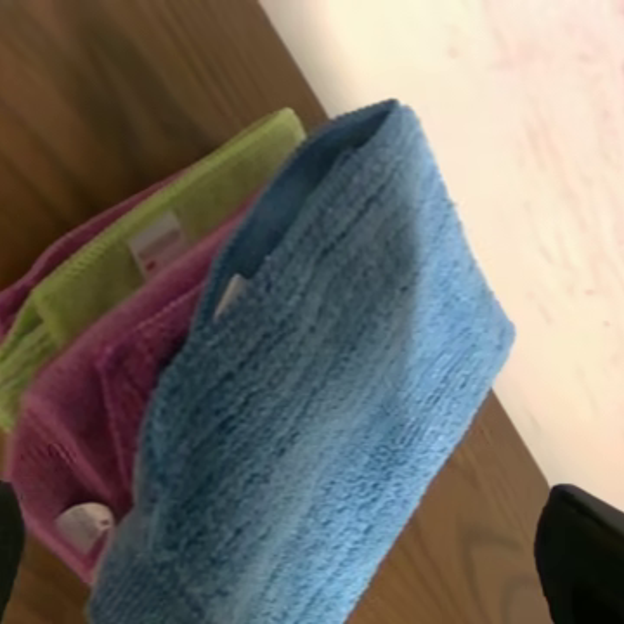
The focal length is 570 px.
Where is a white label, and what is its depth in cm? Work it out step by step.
Pixel: (160, 243)
Edges: (137, 260), (181, 228)
Apparent size = √((181 − 137)² + (260 − 228)²) = 54 px
Physical size ≈ 1.9 cm
Distance = focal length × physical size ÷ apparent size = 570 × 1.9 ÷ 54 = 20.1 cm
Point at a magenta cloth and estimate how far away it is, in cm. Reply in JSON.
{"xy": [84, 406], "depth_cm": 16.6}
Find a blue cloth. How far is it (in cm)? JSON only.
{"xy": [323, 390], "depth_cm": 16.6}
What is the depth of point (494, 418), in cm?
45.3
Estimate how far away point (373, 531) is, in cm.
18.6
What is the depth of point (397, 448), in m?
0.188
